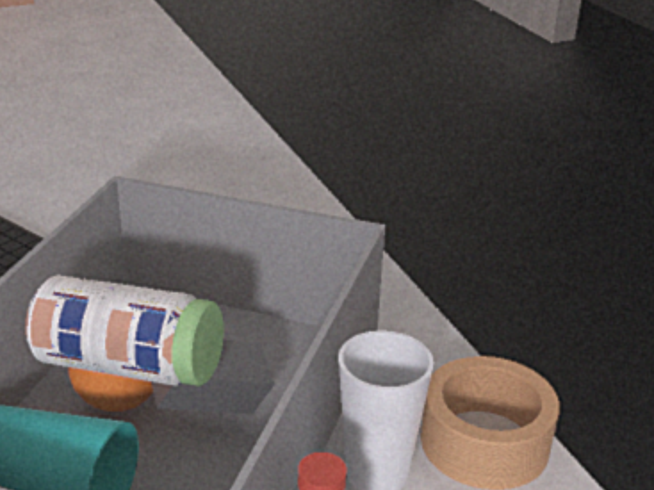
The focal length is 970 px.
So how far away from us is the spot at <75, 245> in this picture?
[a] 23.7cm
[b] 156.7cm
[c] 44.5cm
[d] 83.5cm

d

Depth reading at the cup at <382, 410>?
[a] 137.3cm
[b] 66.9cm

b

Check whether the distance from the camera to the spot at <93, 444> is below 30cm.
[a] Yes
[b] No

b

